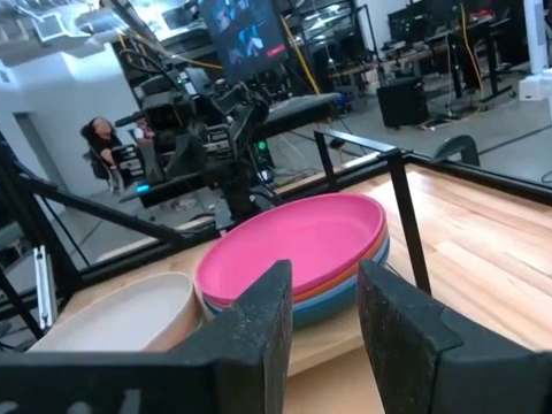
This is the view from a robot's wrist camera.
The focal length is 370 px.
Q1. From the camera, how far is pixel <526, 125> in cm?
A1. Roughly 304.1 cm

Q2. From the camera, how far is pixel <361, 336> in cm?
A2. Roughly 28.4 cm

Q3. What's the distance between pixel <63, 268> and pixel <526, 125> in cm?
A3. Roughly 352.1 cm

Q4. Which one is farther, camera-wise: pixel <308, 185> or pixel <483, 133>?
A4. Pixel <483, 133>

